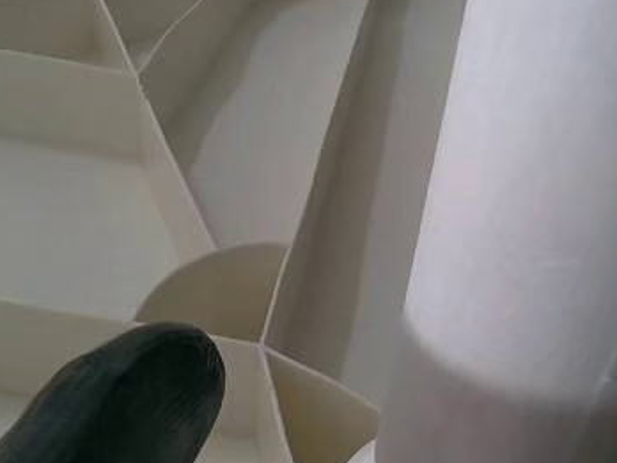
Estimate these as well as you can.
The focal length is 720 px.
- Along the viewing direction, how far away is pixel (492, 398)?
- 6.2cm
- Ranking pixel (121, 415) and pixel (564, 22) by distance from the camera, which comes out farther?
- Pixel (121, 415)
- From the camera, how far is pixel (410, 408)?
- 7.2cm
- Using depth, how far is pixel (410, 408) from pixel (492, 398)?
- 1.2cm
- Could you estimate how far pixel (465, 398) is from the camera?
- 6.4cm
- What distance separates pixel (139, 337) from the camera?
- 8.3cm
